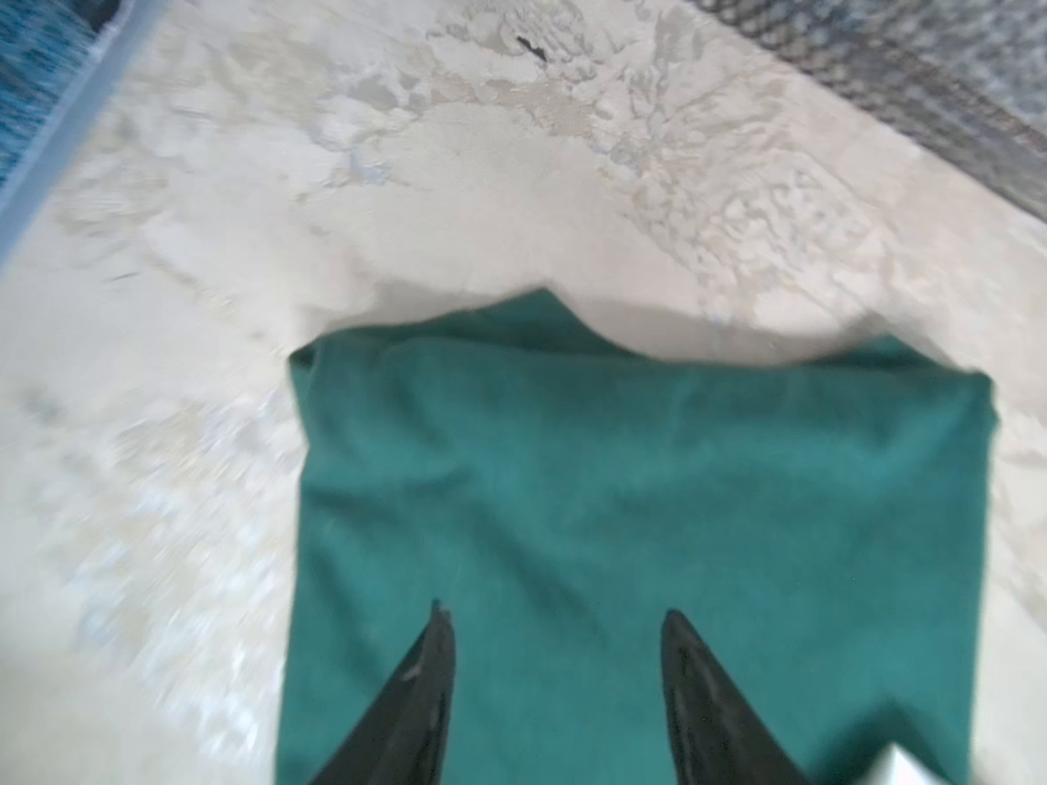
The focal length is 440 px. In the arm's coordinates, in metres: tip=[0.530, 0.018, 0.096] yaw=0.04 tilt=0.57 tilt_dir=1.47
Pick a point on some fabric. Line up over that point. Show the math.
Fabric: at (562, 483)
Where the gripper would land: (541, 554)
Error right in the picture ≈ 0.007 m
Error up in the picture ≈ 0.023 m
Picture right, in the arm's axes = (cos(yaw), sin(yaw)) = (cos(0.04), sin(0.04)) = (0.999, 0.040)
Picture up, in the arm's axes = (-sin(yaw), cos(yaw)) = (-0.040, 0.999)
Move = error right * picture right + error up * picture up = 0.007 * (0.999, 0.040) + 0.023 * (-0.040, 0.999) = (0.006, 0.023) m
New position = tip + move = (0.530, 0.018) + (0.006, 0.023) = (0.536, 0.041) m
Distance to move = sqrt(0.006^2 + 0.023^2) = 0.024 m
Lined up before moving (within 0.02 m)? 0.024 >= 0.02, so no
